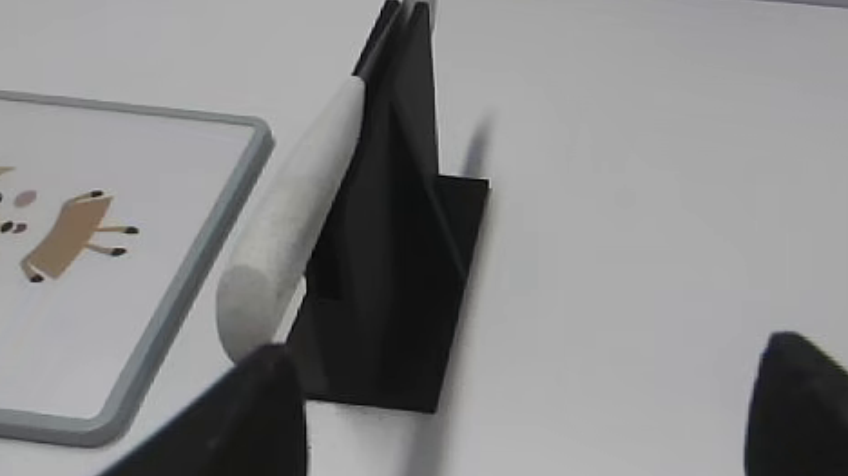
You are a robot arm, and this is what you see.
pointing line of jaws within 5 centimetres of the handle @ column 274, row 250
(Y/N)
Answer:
N
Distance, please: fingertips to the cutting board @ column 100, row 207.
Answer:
roughly 17.0 inches
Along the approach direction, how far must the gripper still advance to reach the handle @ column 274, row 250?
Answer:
roughly 5.8 inches
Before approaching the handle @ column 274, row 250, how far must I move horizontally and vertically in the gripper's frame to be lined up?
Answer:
left by 3.0 inches / down by 1.8 inches
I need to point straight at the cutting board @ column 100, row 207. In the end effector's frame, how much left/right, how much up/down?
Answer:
left by 8.9 inches / down by 4.6 inches
